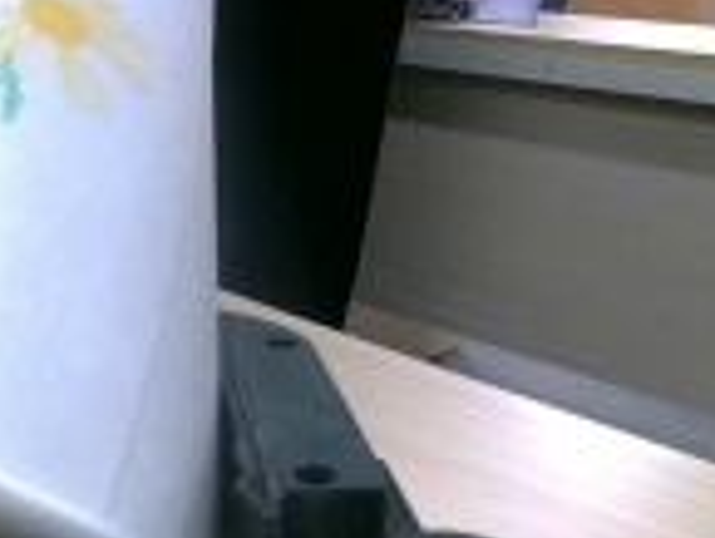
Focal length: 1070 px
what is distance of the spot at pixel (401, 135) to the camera 1.813 meters, roughly.
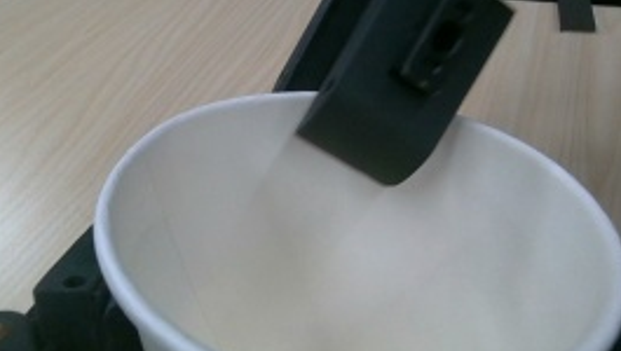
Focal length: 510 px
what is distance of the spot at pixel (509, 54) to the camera 0.318 meters, roughly.
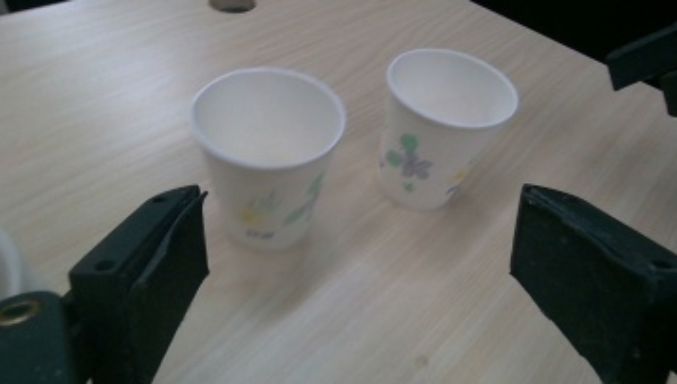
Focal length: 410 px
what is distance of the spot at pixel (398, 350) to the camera 0.208 meters, roughly.
